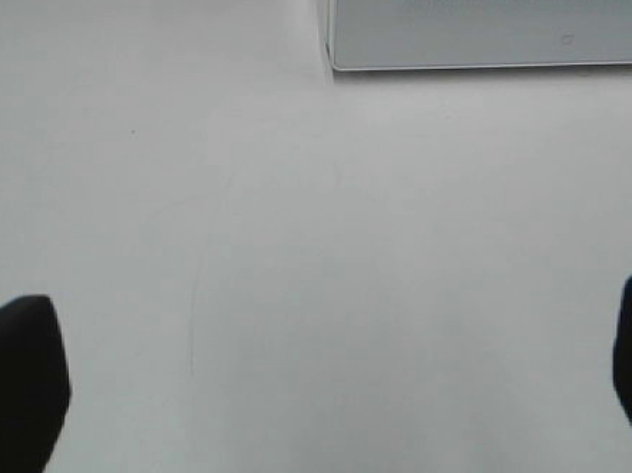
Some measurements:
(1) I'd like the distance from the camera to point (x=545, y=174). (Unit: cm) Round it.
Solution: 47 cm or so.
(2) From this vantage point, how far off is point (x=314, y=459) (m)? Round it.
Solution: That's 0.36 m.
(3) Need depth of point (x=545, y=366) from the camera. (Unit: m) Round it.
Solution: I'd say 0.39 m.
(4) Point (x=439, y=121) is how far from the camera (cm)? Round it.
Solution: Roughly 51 cm from the viewpoint.
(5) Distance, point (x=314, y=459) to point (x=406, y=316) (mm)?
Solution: roughly 97 mm
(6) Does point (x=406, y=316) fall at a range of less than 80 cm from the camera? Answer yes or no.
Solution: Yes.
